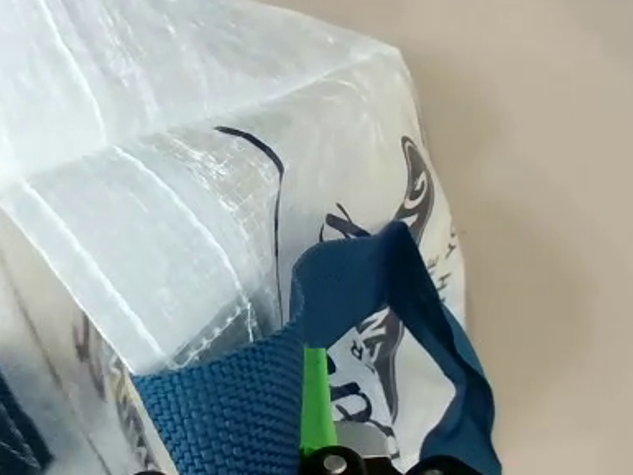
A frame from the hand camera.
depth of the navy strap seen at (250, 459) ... 8.9 centimetres.
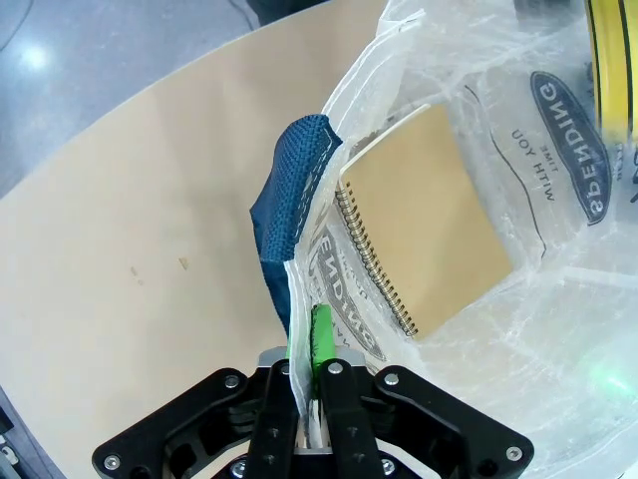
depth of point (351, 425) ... 8.6 centimetres.
